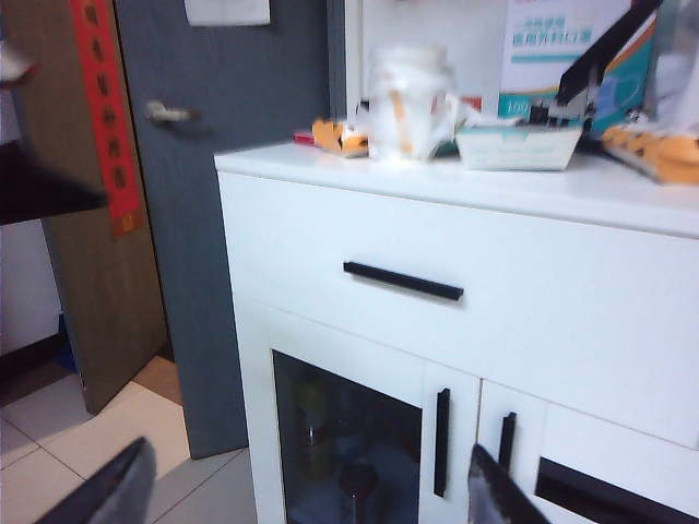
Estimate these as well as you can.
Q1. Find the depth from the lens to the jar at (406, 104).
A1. 1.8 ft.

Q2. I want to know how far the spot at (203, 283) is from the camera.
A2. 4.7 ft.

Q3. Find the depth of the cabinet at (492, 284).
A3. 1.6 ft.

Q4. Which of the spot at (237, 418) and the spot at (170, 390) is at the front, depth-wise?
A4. The spot at (237, 418).

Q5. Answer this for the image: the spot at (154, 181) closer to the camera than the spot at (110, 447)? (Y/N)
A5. Y.

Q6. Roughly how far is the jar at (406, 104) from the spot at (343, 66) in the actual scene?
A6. 2.2 ft.

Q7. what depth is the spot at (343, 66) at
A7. 3.8 ft.

